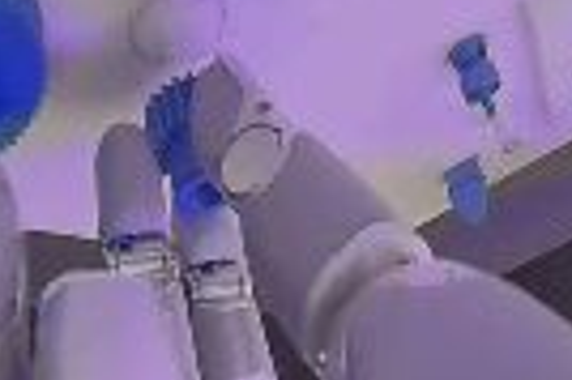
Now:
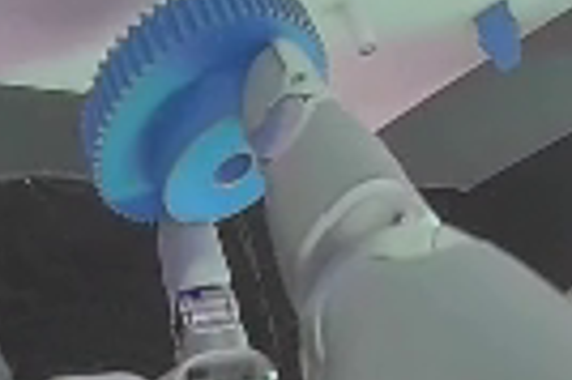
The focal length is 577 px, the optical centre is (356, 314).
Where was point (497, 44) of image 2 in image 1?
[463, 196]
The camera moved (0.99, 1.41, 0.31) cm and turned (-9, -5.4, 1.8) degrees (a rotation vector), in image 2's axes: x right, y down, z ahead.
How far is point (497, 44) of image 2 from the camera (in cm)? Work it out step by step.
Same point in image 1: (463, 196)
Lens distortion: too large to triangulate
Depth by eye ≈ 27.3 cm
